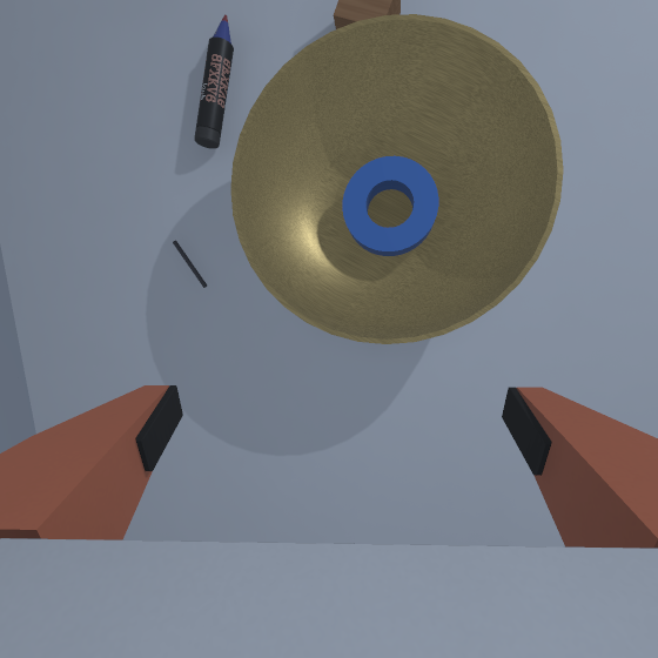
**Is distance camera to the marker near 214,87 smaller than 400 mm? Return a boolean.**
True

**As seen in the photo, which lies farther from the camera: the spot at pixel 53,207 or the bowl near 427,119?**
spot at pixel 53,207

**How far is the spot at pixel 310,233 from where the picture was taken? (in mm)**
295

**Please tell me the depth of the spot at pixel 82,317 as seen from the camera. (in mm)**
336

